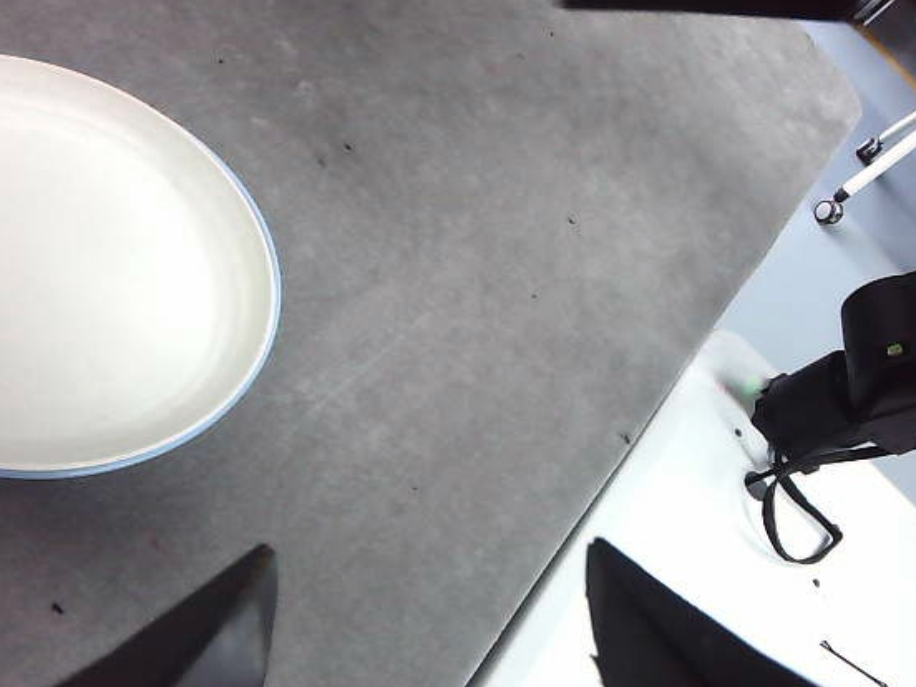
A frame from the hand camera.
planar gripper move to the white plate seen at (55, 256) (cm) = 17 left / 1 up
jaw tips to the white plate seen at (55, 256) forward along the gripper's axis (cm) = 23
